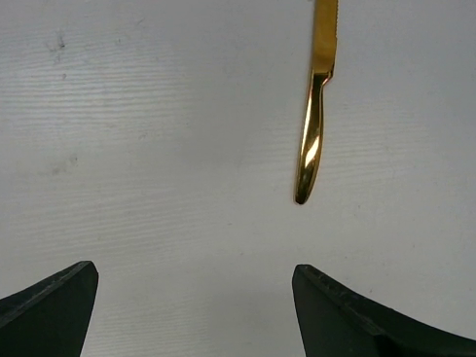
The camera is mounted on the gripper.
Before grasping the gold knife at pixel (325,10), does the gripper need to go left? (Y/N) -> N
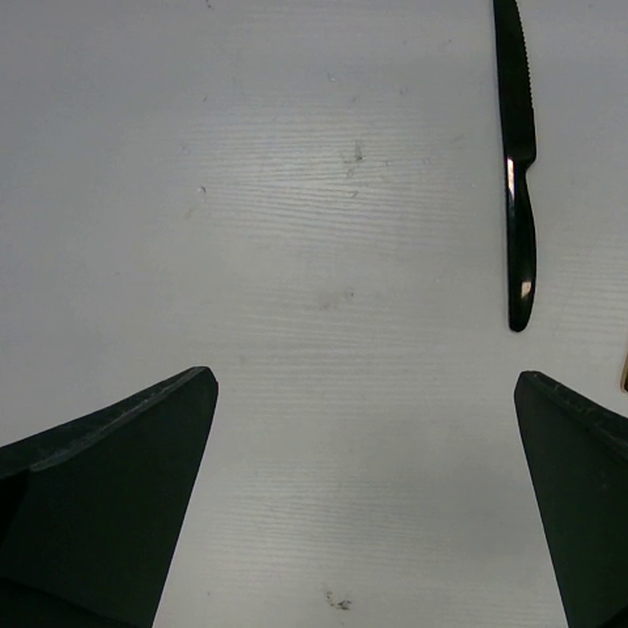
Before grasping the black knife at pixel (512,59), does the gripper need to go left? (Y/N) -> N
